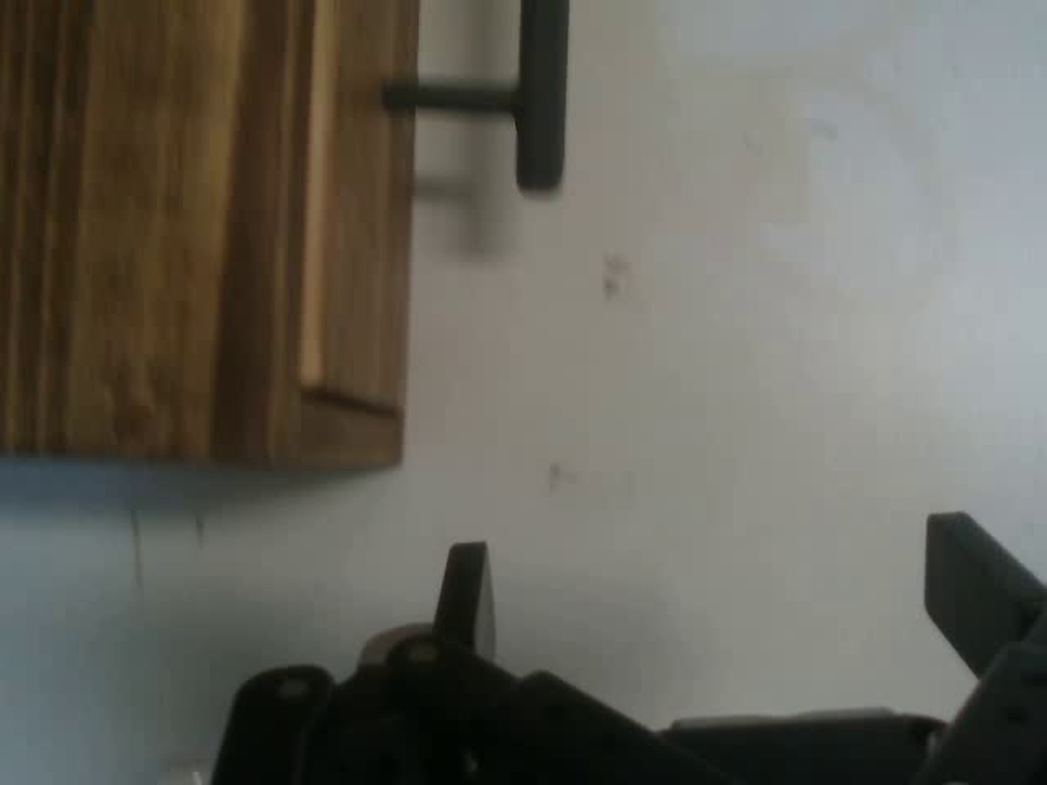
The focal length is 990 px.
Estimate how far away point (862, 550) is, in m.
0.34
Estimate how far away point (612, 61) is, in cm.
36.2
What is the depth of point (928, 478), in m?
0.34
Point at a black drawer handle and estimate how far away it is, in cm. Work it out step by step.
Position in the image: (535, 92)
Edges: (382, 91), (565, 97)
Span in pixels = sqrt((565 - 382)^2 + (97 - 91)^2) = 183 px
Actual span: about 5.4 cm
Distance = focal length * actual span / span in pixels = 990 * 5.4 / 183 = 29.2 cm
